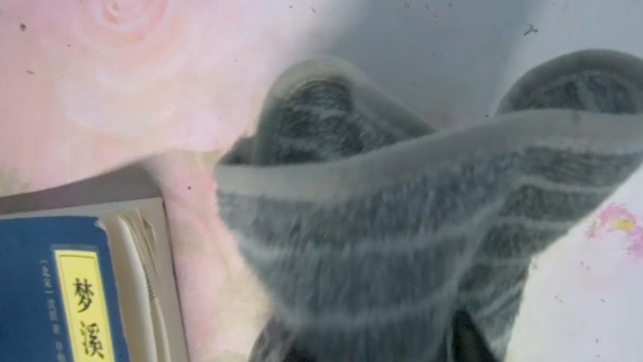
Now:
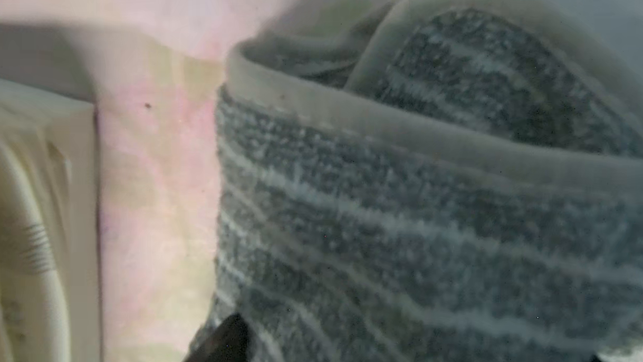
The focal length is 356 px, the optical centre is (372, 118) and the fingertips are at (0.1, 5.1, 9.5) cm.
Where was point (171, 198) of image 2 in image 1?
[212, 240]
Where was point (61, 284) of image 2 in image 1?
[160, 308]
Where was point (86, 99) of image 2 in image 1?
[157, 196]
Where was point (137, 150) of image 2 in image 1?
[188, 216]
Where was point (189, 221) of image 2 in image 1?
[224, 251]
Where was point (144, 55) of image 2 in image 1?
[182, 160]
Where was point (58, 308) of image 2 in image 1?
[161, 325]
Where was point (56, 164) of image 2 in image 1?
[147, 230]
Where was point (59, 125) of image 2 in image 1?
[146, 208]
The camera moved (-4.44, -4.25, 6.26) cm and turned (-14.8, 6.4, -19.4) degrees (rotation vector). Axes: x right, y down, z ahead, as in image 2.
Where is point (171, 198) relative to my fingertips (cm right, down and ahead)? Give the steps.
In image 1: (212, 240)
Lens distortion: small
Corrected for the turn = (212, 240) rotated by (14.8, -6.4, 19.4) degrees = (151, 82)
Disparity in y = 82 - 198 = -116 px
Pixels from centre = 82 - 118 = -36 px
Depth = (focal length * move down - pixels from centre * move ahead) / disparity = (356 * (-4.25) - (-36) * 6.26) / (-116) = (-1513 - (-225.36)) / (-116) = -1287.64 / (-116) = 11.1 cm
Right of the camera ≈ -6.3 cm
Down from the camera ≈ 2.3 cm
Offset = (right, down, depth) - fingertips = (-6.3, 2.3, 11.1) - (0.1, 5.1, 9.5) = (-6.4, -2.8, 1.6) cm
Would closing now pinch that exact spot? no
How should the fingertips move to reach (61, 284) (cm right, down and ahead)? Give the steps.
In image 1: (160, 308)
Lens distortion: small
Corrected for the turn = (160, 308) rotated by (14.8, -6.4, 19.4) degrees = (84, 129)
Disparity in y = 129 - 284 = -155 px
Pixels from centre = 129 - 118 = 11 px
Depth = (focal length * move down - pixels from centre * move ahead) / disparity = (356 * (-4.25) - 11 * 6.26) / (-155) = (-1513 - 68.86) / (-155) = -1581.86 / (-155) = 10.2 cm
Right of the camera ≈ -9.0 cm
Down from the camera ≈ 4.5 cm
Offset = (right, down, depth) - fingertips = (-9.0, 4.5, 10.2) - (0.1, 5.1, 9.5) = (-9.1, -0.6, 0.7) cm
Would closing now pinch that exact spot? no
